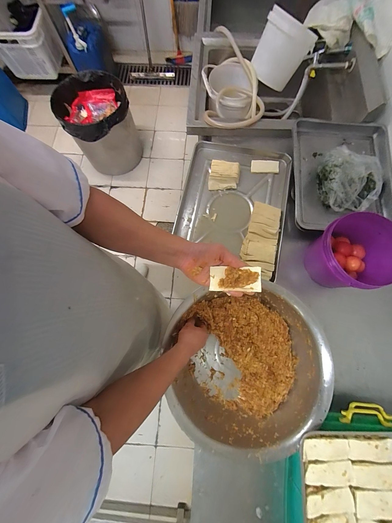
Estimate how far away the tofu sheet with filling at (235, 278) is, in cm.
45.8
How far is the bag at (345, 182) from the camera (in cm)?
78.2
